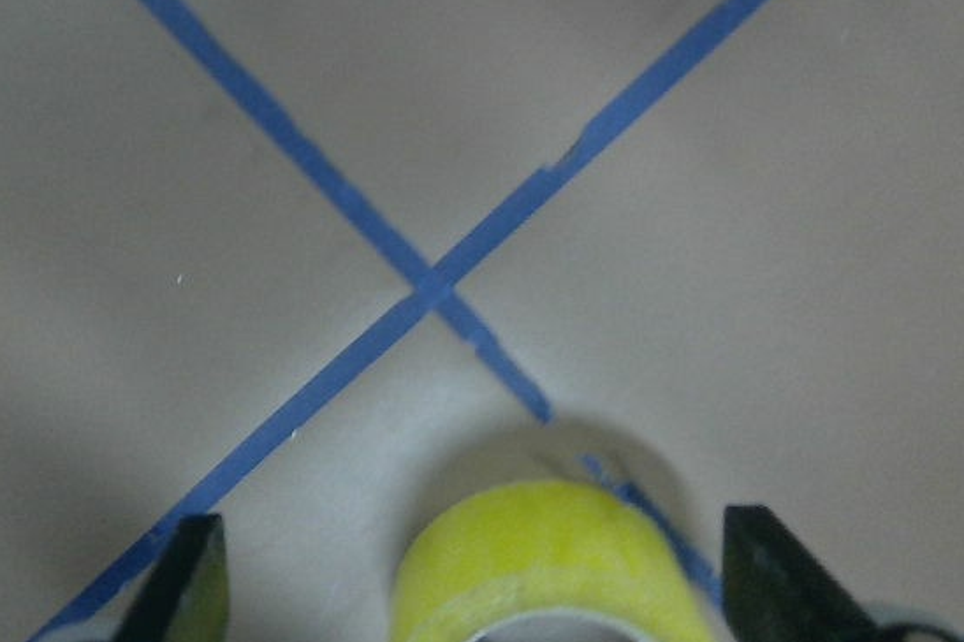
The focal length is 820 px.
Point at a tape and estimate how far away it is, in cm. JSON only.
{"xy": [532, 561], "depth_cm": 25.8}
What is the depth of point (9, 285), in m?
0.280
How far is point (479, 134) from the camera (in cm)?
26.2
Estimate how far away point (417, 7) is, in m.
0.253
